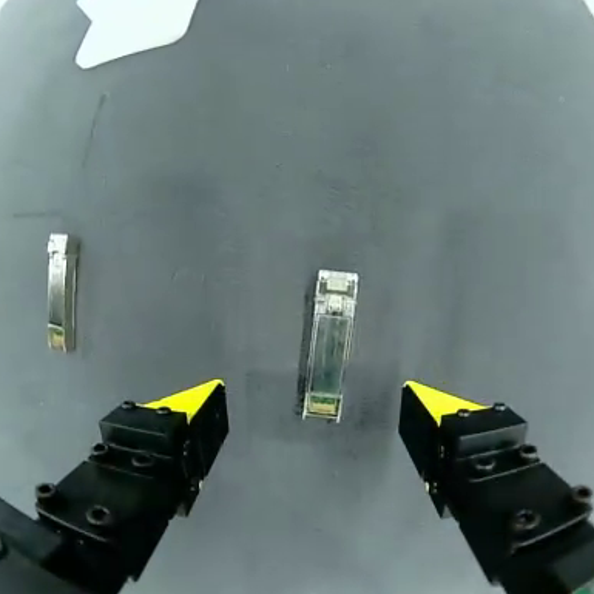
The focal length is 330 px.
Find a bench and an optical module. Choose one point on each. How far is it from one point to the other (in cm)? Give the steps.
Bench: at (474, 168), depth ≈ 12.7 cm
Optical module: at (330, 330), depth ≈ 12.2 cm
Gap across the image ≈ 9.2 cm
Depth gap = 12.7 − 12.2 = 0.5 cm
Total distance = √(gap across the image² + depth gap²) = √(9.2² + 0.5²) = 9.2 cm
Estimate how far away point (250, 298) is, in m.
0.125
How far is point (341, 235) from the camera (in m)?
0.126
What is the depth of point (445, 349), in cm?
12.1
